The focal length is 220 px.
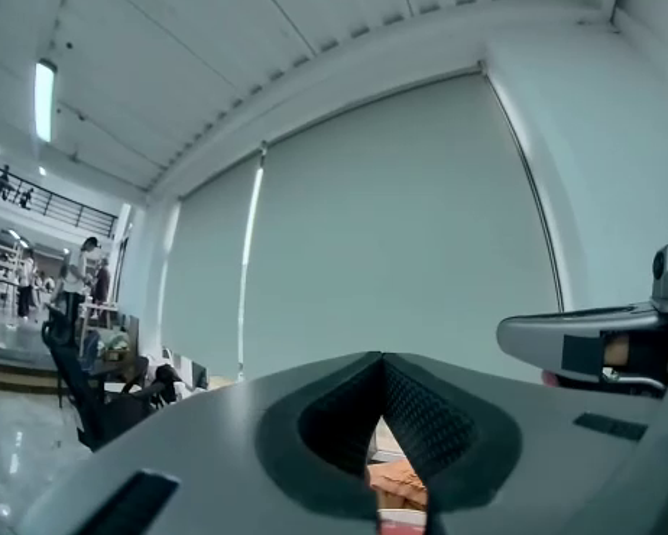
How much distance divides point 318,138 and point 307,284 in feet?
3.35

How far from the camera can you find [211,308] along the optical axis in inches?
67.01

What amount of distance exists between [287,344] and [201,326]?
1.01 meters

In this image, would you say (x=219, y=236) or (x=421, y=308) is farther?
(x=219, y=236)

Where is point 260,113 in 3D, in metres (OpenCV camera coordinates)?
(-0.632, -1.202, 1.503)

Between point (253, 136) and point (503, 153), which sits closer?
point (503, 153)

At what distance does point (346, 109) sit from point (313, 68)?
14.67 inches

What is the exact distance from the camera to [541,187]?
0.62 metres

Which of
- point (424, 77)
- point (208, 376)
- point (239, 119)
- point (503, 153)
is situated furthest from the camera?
point (208, 376)

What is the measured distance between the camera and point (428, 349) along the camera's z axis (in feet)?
2.67

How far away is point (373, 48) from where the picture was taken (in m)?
0.94

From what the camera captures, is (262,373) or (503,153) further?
(262,373)

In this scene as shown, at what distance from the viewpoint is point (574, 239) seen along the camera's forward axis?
46.1 cm

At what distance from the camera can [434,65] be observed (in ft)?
2.98

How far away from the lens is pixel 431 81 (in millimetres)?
996

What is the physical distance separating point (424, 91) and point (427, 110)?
0.18 metres

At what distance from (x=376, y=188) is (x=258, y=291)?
38.18 inches

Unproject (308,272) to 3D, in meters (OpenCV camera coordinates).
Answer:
(-0.140, 0.028, 1.218)

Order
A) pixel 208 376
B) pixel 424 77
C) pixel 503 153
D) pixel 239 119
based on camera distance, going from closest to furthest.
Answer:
pixel 503 153 < pixel 424 77 < pixel 239 119 < pixel 208 376

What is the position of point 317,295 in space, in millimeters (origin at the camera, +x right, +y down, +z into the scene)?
(-88, 148, 1157)

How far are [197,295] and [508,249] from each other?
2.27 metres

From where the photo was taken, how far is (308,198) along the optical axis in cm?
132.5

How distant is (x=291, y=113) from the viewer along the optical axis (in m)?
1.44
